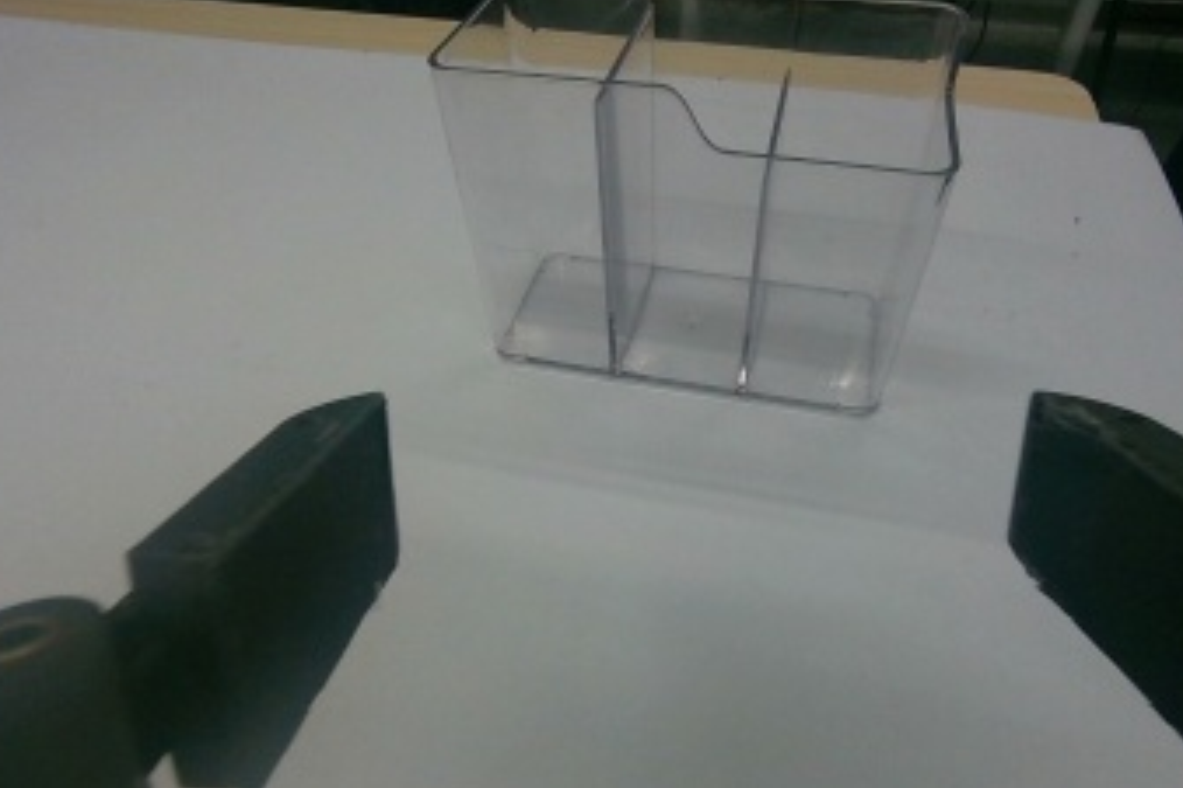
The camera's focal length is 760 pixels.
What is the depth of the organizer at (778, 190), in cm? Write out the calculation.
Actual size ≈ 12.4 cm
Edges: (459, 179), (941, 210)
Size in the image = √((941 - 459)² + (210 - 179)²) = 483 px
Depth = focal length × actual size / size in the image = 760 × 12.4 / 483 = 19.5 cm
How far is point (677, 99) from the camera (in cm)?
17.4
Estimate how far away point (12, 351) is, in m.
0.264
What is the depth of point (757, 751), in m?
0.174
